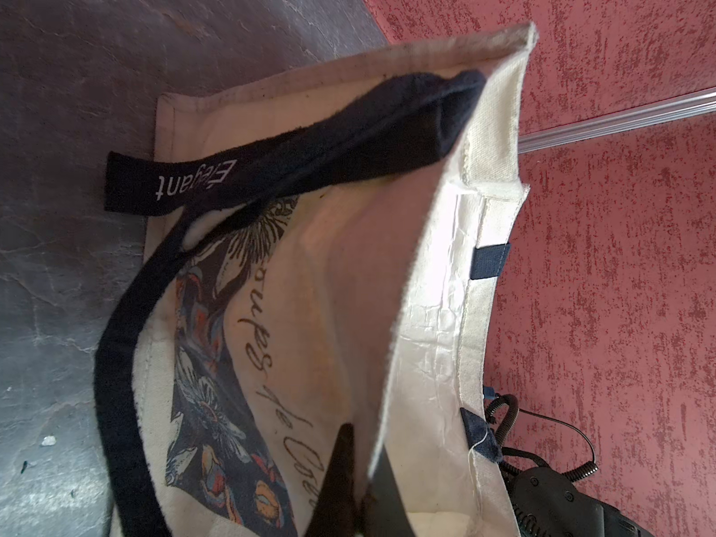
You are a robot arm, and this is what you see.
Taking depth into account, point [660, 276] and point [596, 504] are 25in apart.
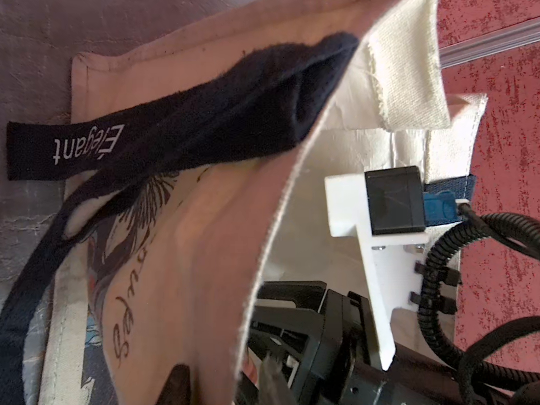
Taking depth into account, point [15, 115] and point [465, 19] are 33in apart.
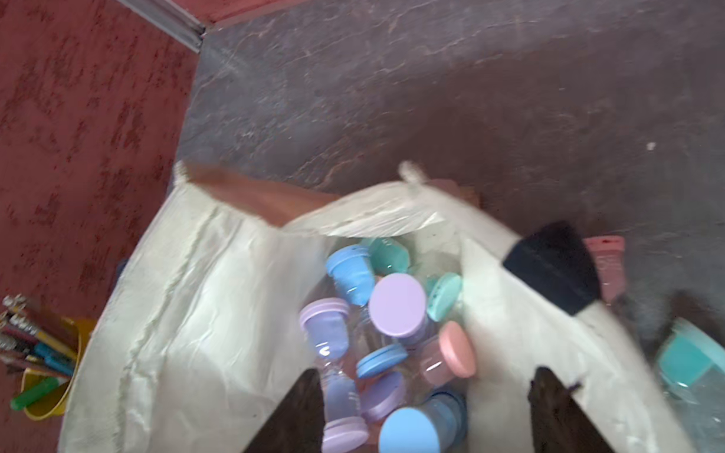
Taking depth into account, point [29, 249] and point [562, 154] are 26in apart.
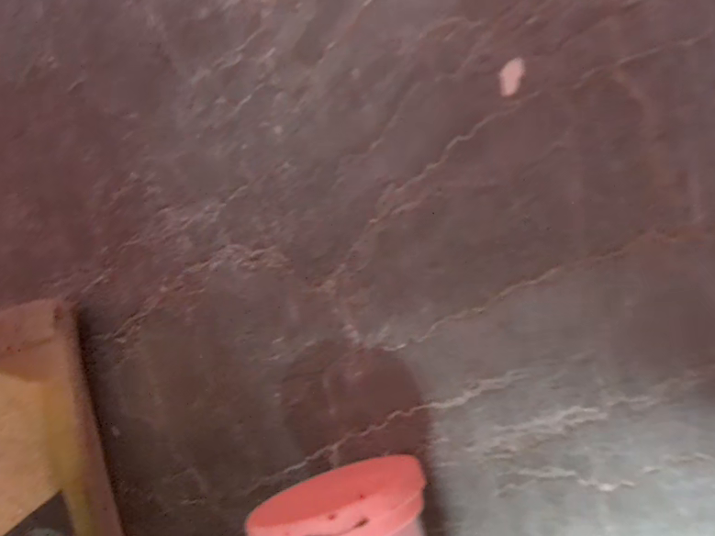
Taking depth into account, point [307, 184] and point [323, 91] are 1in apart.
